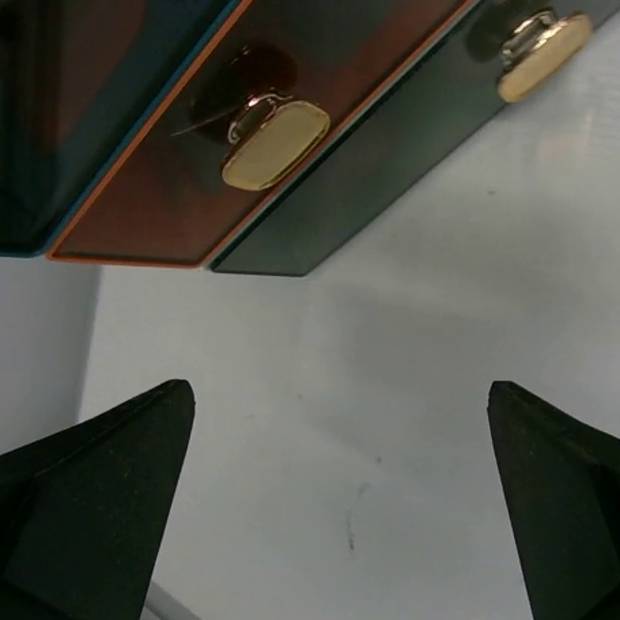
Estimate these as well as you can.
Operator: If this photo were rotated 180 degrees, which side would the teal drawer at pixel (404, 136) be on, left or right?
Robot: Left.
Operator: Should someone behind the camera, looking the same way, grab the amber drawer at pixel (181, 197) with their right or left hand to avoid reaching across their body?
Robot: Left.
